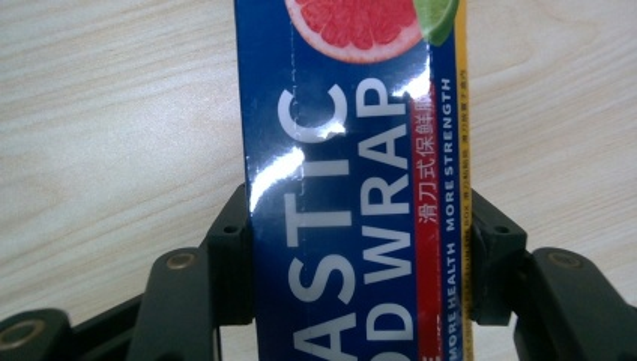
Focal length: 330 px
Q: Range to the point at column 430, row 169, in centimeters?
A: Approximately 6.1 centimeters
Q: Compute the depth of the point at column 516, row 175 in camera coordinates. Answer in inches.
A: Approximately 5.5 inches
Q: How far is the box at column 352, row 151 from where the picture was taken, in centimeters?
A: Approximately 5.9 centimeters
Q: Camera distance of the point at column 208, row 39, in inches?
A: Approximately 4.7 inches
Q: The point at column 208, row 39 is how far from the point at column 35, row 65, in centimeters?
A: Approximately 6.0 centimeters
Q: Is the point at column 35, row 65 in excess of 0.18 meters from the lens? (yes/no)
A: No
